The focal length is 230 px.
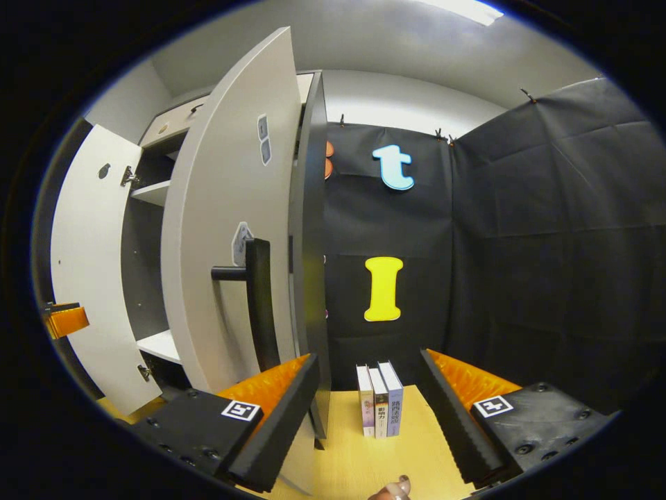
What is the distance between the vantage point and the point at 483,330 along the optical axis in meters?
0.730

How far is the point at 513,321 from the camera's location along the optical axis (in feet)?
1.940

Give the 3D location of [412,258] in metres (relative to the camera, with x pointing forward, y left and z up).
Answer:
(0.975, -0.368, -0.045)

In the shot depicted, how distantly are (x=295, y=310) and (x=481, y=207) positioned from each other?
3.106 ft

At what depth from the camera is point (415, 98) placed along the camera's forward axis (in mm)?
1138

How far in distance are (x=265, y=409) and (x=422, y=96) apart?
1.866 metres

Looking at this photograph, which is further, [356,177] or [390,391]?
[356,177]

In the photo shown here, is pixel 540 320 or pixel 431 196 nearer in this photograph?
pixel 540 320

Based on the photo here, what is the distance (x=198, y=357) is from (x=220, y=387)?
3.3 cm

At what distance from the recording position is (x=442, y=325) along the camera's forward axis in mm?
944

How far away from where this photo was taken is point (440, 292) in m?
0.961

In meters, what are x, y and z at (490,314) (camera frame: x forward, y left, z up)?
(0.717, -0.652, -0.309)

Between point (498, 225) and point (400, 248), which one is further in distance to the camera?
point (400, 248)

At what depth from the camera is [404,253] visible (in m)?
0.975

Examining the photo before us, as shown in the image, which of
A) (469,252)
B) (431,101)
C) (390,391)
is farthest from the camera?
(431,101)

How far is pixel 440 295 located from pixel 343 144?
3.265ft

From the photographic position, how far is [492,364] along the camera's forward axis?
0.623 m

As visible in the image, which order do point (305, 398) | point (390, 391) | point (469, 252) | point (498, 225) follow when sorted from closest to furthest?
point (305, 398) < point (390, 391) < point (498, 225) < point (469, 252)

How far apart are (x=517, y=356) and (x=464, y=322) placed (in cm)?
34.7

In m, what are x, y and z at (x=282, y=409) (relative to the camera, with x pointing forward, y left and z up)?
(0.074, 0.027, -0.081)

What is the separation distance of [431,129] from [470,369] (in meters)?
1.469

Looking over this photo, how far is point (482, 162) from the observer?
2.652ft

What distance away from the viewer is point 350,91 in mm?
1124
